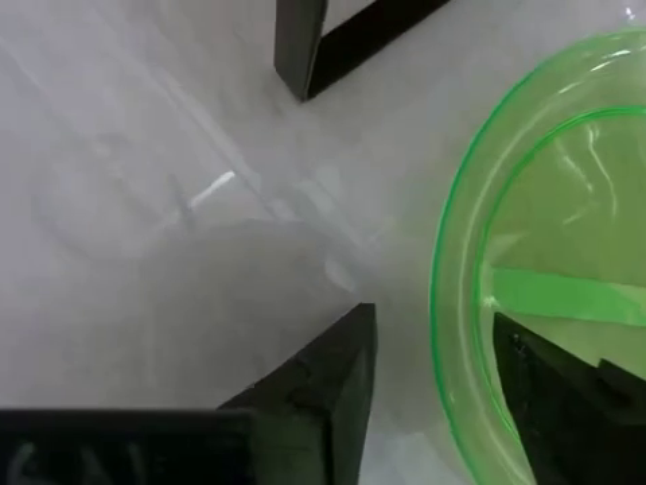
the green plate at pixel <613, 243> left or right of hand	right
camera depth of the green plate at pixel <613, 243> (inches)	4.8
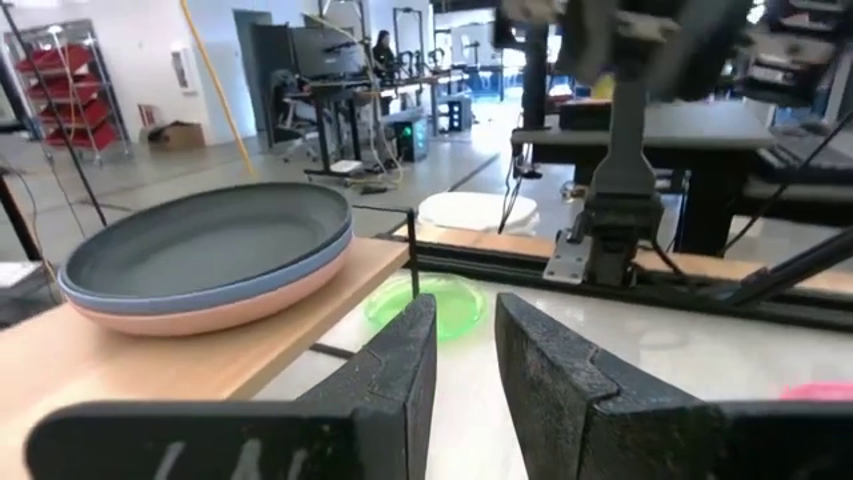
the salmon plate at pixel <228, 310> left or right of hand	left
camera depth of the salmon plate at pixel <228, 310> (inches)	9.7
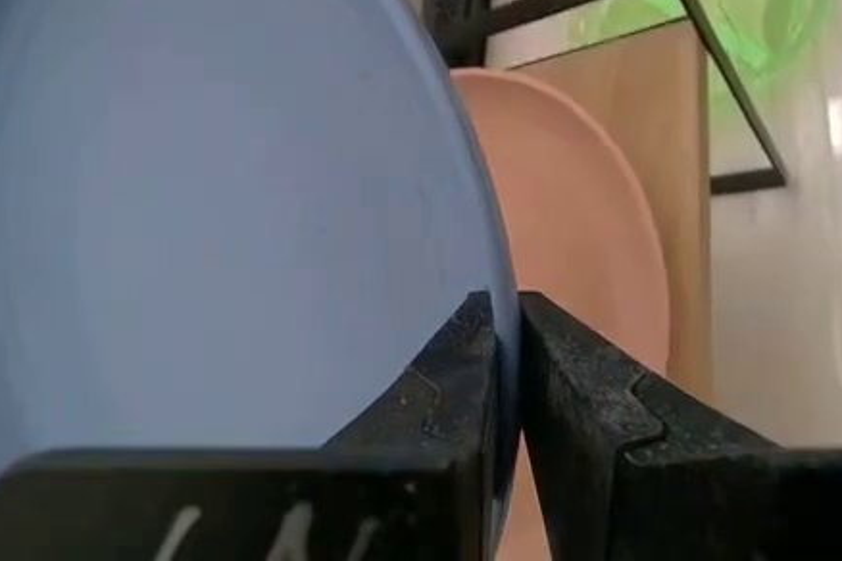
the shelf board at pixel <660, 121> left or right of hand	right
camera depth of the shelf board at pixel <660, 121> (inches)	7.1
